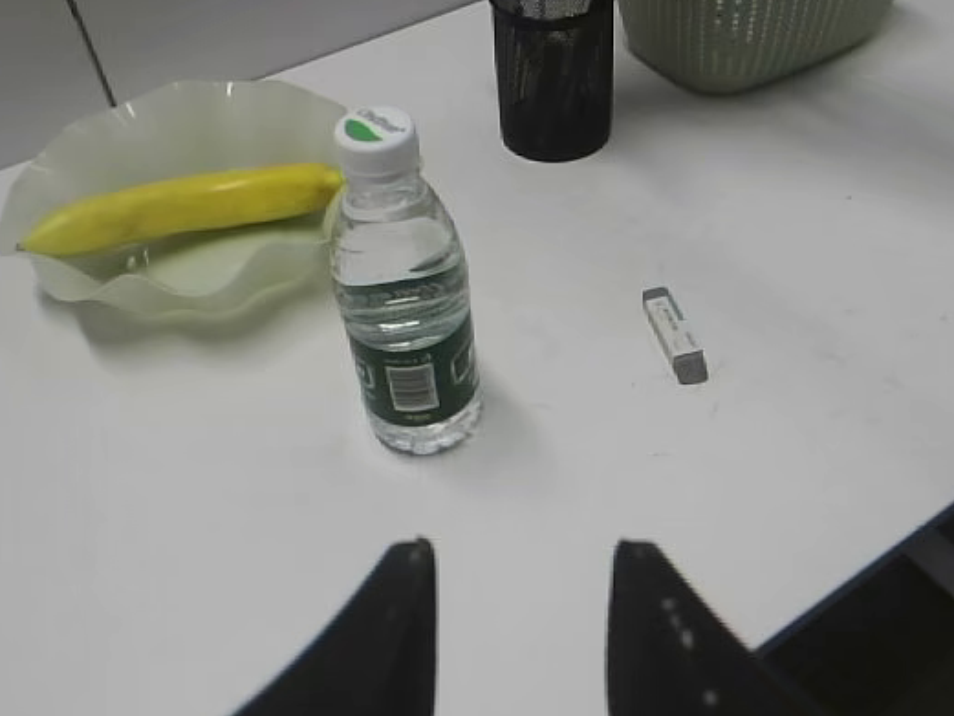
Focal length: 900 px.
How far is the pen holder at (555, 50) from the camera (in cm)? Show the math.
Real span ≈ 7.4 cm
Edge pixels: (497, 69), (612, 59)
Span in pixels = √((612 − 497)² + (69 − 59)²) = 115 px
Distance = focal length × real span / span in pixels = 900 × 7.4 / 115 = 57.9 cm
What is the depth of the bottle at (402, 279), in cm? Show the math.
Real span ≈ 5.6 cm
Edge pixels: (335, 292), (465, 268)
Span in pixels = √((465 − 335)² + (292 − 268)²) = 132 px
Distance = focal length × real span / span in pixels = 900 × 5.6 / 132 = 38.2 cm
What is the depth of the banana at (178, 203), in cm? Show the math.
Real span ≈ 3.0 cm
Edge pixels: (174, 180), (183, 230)
Span in pixels = √((183 − 174)² + (230 − 180)²) = 51 px
Distance = focal length × real span / span in pixels = 900 × 3.0 / 51 = 52.9 cm
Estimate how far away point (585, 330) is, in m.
0.500
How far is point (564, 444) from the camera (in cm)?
44.7
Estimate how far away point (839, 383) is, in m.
0.462
